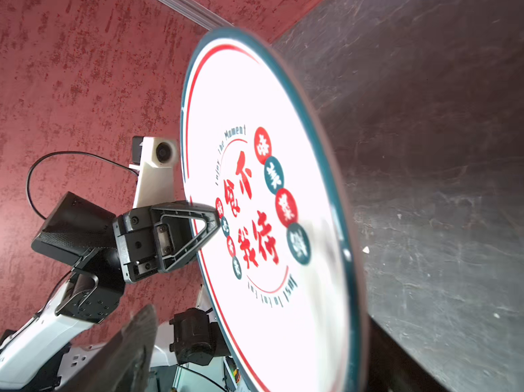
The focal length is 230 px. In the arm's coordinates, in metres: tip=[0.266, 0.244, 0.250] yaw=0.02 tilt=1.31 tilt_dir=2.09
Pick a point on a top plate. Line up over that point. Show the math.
Top plate: at (280, 265)
Where the gripper would land: (302, 322)
Gap right in the image ≈ -0.007 m
Gap up in the image ≈ 0.026 m
Image right, in the arm's axes = (cos(yaw), sin(yaw)) = (cos(0.02), sin(0.02)) = (1.000, 0.020)
Image up, in the arm's axes = (-sin(yaw), cos(yaw)) = (-0.020, 1.000)
Move = gap right × image right + gap up × image up = -0.007 × (1.000, 0.020) + 0.026 × (-0.020, 1.000) = (-0.008, 0.026) m
Target = tip + move = (0.266, 0.244) + (-0.008, 0.026) = (0.258, 0.270) m
Length of the move = √((-0.008)² + 0.026²) = 0.027 m
Lined up already (within 0.02 m)? 0.027 ≥ 0.02, so no
